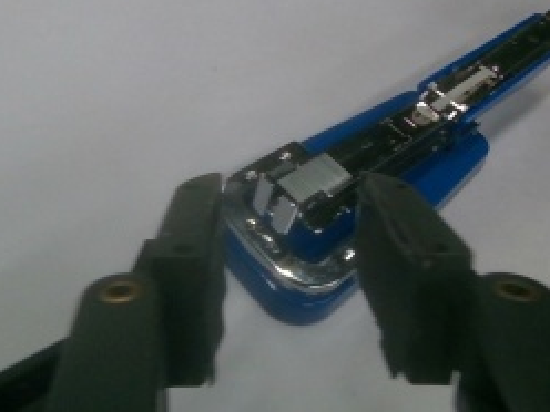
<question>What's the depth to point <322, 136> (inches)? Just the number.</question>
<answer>7.7</answer>
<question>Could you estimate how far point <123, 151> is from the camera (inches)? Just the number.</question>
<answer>7.2</answer>
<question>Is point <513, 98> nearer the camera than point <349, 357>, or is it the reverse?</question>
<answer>point <349, 357></answer>
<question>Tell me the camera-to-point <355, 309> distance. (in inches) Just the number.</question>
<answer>6.5</answer>
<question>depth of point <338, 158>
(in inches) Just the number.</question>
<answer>6.7</answer>
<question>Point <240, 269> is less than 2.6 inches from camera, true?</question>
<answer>No</answer>
